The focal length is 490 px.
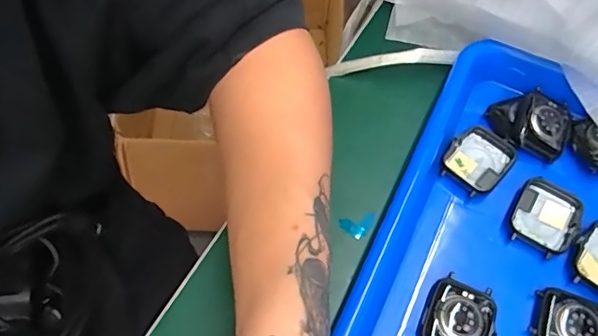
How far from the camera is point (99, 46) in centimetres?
28.5

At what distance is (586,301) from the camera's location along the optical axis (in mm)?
282

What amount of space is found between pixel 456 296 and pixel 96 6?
0.254 metres

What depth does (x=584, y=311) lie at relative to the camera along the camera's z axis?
275 mm

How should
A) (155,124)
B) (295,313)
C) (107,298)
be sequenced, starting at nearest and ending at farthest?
(295,313), (107,298), (155,124)

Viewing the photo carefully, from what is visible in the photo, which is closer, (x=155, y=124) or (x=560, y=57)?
(x=560, y=57)

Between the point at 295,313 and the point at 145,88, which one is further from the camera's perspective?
the point at 145,88

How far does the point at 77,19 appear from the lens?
265 mm

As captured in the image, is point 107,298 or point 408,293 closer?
point 408,293

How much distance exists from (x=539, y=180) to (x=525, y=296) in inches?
2.97

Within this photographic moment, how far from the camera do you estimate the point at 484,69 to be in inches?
13.97

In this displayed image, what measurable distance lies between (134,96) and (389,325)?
239 millimetres

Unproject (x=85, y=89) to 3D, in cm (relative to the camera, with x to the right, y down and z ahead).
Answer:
(-13.6, -5.0, 31.1)

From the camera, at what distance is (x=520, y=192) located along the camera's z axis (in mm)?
316

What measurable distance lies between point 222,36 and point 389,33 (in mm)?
147

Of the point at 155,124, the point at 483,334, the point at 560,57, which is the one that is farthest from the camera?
the point at 155,124

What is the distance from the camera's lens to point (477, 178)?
1.064 ft

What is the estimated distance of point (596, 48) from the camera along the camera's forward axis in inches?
12.24

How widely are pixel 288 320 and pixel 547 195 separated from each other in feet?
0.679

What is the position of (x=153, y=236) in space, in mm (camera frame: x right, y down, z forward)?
(-143, 67, 479)

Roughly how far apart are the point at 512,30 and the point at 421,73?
0.213ft

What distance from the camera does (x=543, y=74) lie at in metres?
0.342

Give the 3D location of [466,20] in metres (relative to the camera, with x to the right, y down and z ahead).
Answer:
(0.117, -0.104, 0.344)
